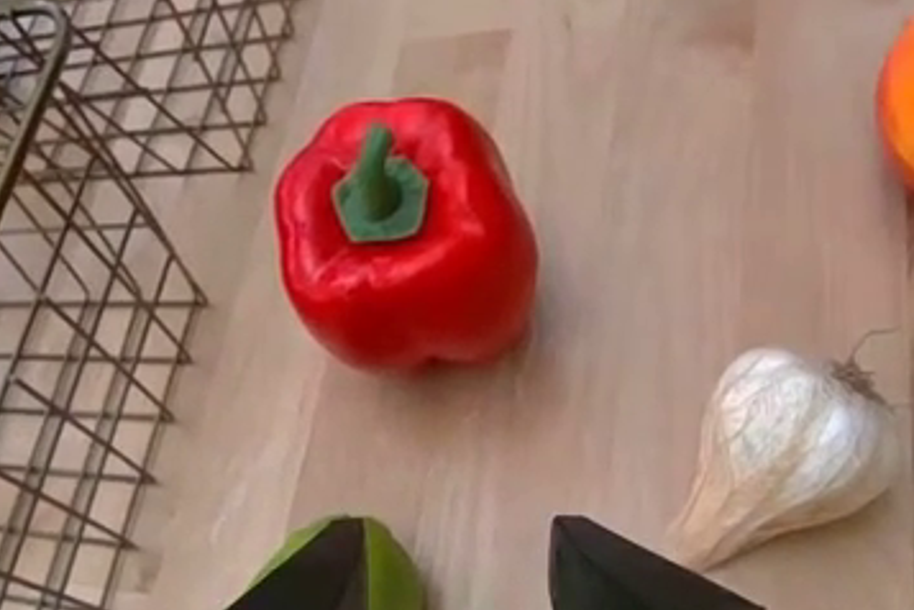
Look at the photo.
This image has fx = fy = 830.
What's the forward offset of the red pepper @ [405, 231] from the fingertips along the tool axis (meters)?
The remaining forward travel before the fingers are even with the red pepper @ [405, 231] is 0.139 m.
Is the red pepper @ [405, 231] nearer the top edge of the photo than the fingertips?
Yes.
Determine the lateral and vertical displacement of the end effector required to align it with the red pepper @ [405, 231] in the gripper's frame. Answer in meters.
To center the red pepper @ [405, 231] on the tool axis, the gripper moves 0.003 m left and 0.026 m up.
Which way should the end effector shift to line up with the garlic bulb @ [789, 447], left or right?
Relative to my fingers, the garlic bulb @ [789, 447] is on my right.
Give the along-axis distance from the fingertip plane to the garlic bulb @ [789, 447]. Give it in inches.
The along-axis distance from the fingertips to the garlic bulb @ [789, 447] works out to 3.6 in.
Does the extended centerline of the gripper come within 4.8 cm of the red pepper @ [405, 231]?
yes
